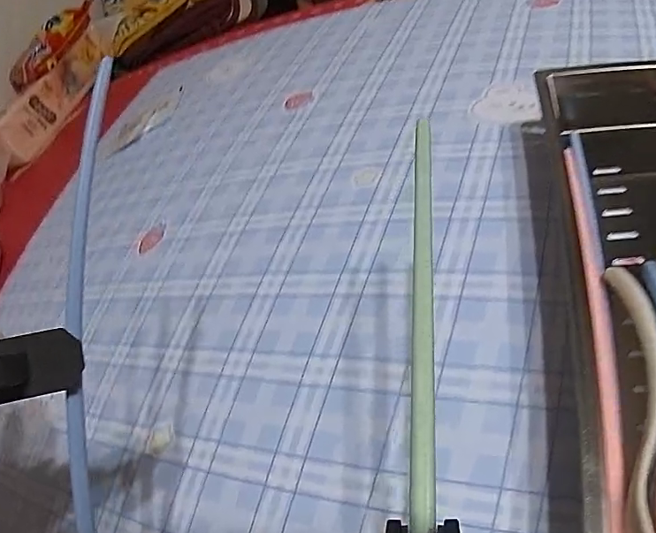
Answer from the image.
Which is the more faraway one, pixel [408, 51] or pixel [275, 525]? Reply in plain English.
I'd go with pixel [408, 51].

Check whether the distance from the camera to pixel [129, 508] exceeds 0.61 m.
No.

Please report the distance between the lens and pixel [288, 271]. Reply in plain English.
Approximately 0.308 m.

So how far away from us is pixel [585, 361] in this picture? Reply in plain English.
That's 0.158 m.

